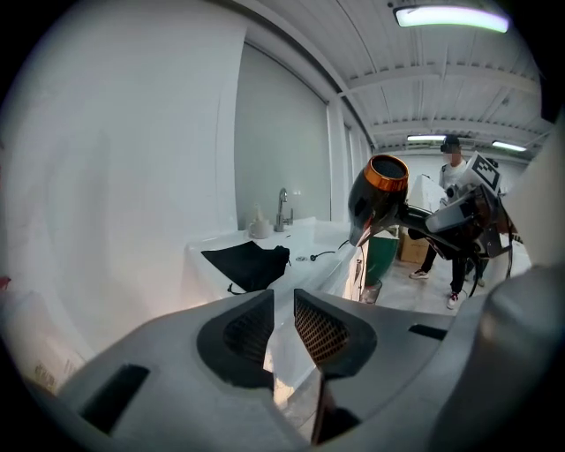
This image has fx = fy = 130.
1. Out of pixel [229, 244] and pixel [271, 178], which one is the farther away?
pixel [271, 178]
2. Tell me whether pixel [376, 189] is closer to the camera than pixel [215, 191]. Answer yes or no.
yes
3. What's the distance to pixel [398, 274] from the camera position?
146.1 cm
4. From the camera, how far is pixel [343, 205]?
182.3 cm
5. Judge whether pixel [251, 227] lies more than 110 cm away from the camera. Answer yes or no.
no
